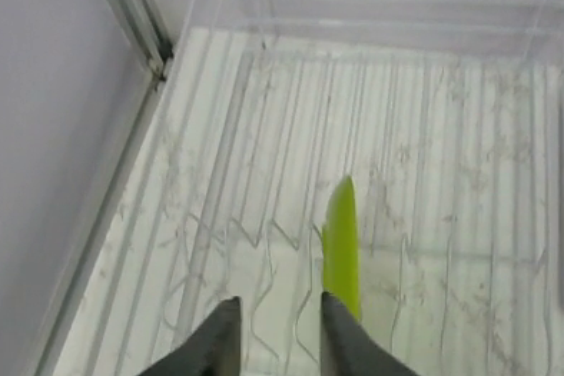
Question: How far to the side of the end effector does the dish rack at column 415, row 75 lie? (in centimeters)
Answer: I need to move sideways to line up with the dish rack, and the move is 12.4 centimetres to the right.

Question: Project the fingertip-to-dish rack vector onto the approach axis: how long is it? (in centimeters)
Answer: Along the tool axis, the dish rack sits beyond the tool tip by 37.3 centimetres.

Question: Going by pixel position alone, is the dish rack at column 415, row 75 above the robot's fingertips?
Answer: Yes.

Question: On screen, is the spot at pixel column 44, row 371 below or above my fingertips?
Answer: The spot at pixel column 44, row 371 appears below the fingertips in the shot.

